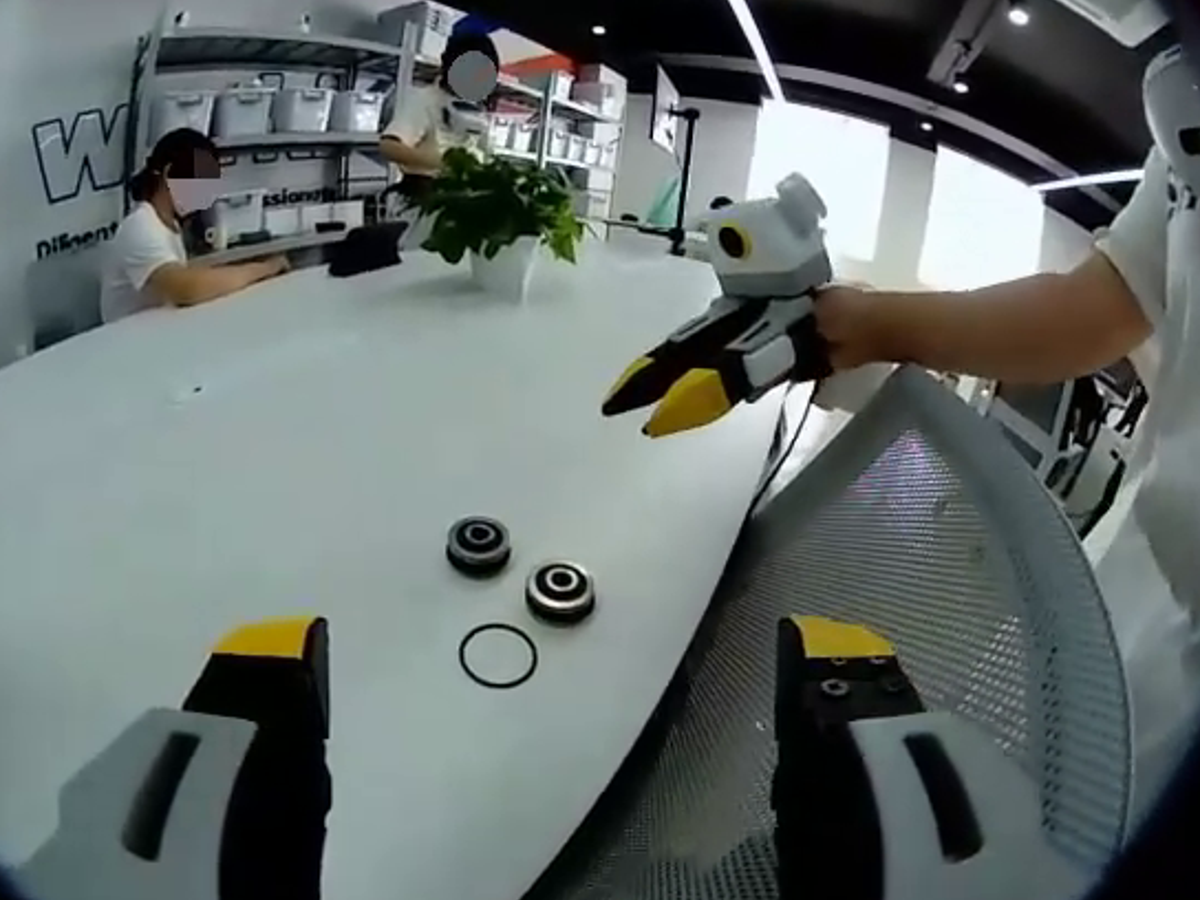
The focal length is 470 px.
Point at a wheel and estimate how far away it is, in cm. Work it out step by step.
Position in the image: (479, 545)
Opposite edges: (446, 547), (510, 547)
Apparent span = 510 − 446 = 64 px
True span ≈ 4.2 cm
Depth = focal length × true span / apparent span = 470 × 4.2 / 64 = 30.8 cm
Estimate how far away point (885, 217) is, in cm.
419.5
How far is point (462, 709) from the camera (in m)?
0.20
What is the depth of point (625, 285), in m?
1.16
